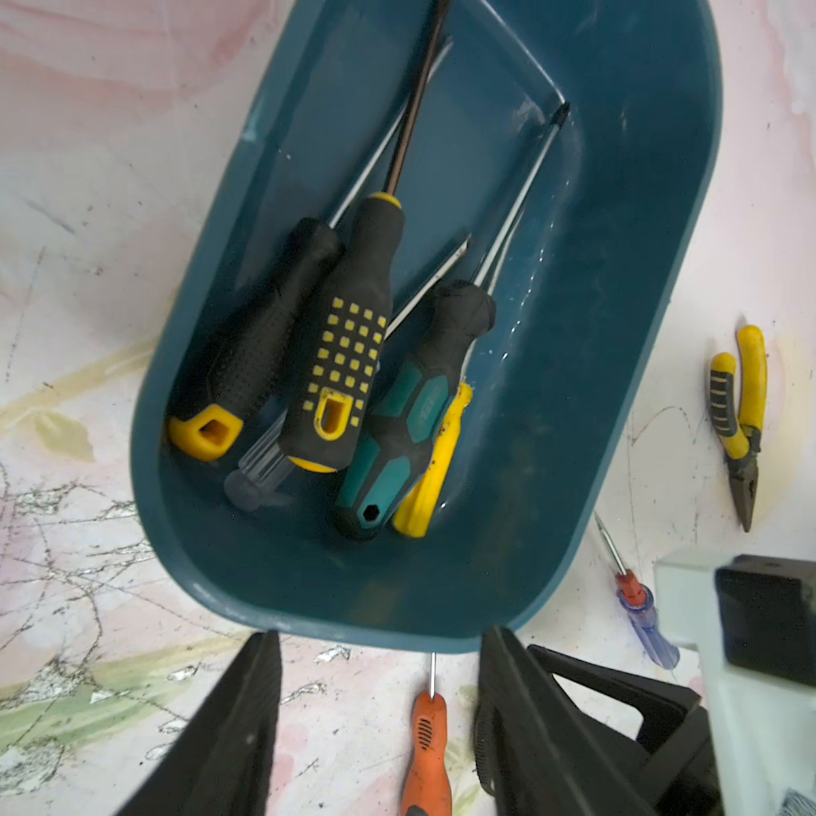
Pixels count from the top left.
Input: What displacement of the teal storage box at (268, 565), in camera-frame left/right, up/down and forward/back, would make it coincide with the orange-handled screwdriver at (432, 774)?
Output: Right 6.2 centimetres; down 12.9 centimetres; forward 8.6 centimetres
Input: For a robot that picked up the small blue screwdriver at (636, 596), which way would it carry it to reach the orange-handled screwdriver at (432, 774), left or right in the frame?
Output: Left
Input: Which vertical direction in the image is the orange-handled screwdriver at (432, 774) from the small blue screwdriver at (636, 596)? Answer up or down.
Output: Down
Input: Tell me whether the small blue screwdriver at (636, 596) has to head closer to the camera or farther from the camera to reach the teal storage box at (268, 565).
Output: Closer
